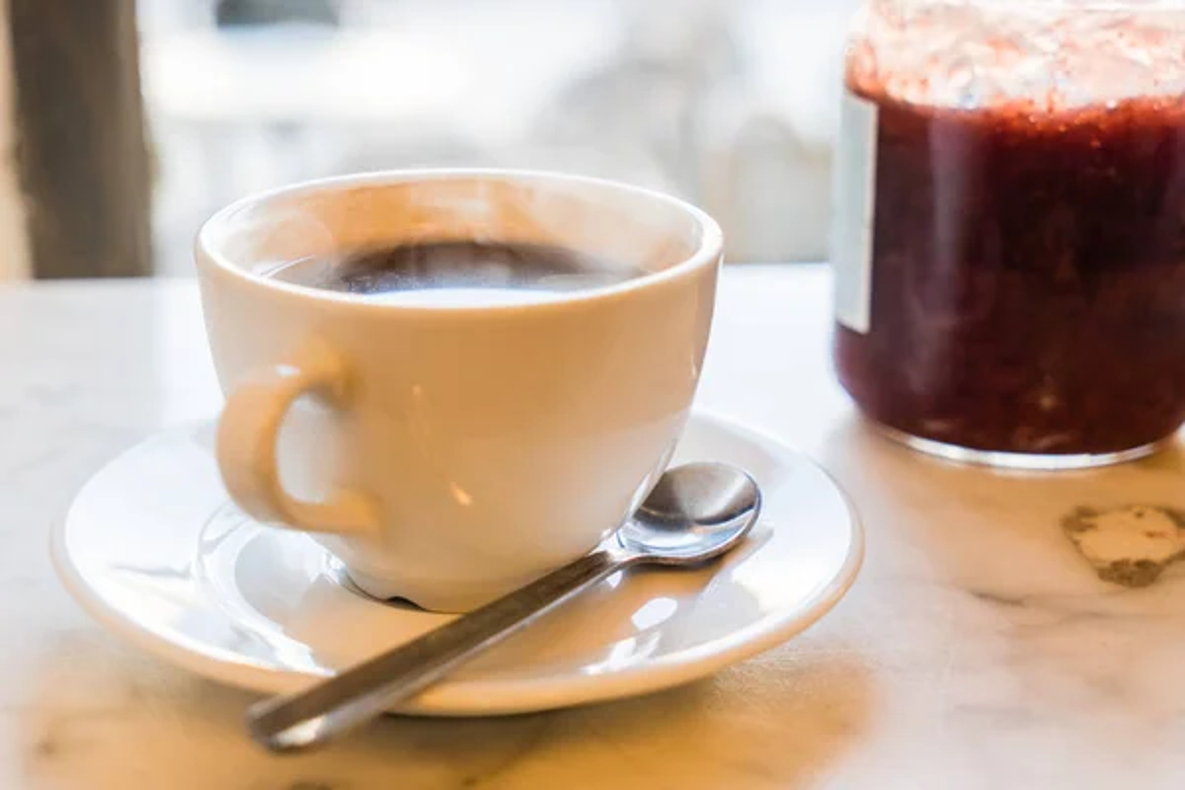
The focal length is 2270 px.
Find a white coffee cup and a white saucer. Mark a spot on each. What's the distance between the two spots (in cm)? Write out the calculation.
White coffee cup: at (453, 384), depth ≈ 38.8 cm
White saucer: at (320, 629), depth ≈ 40.6 cm
Difference in the image plane ≈ 5.0 cm
Depth difference = 40.6 − 38.8 = 1.8 cm
Straight-line distance = √(difference in the image plane² + depth difference²) = √(5.0² + 1.8²) = 5.3 cm
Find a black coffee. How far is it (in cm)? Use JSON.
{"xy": [457, 273], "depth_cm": 45.2}
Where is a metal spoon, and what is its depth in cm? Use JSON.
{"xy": [421, 662], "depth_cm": 37.4}
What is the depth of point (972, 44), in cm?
49.9
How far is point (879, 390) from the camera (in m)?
0.53
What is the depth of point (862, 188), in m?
0.52
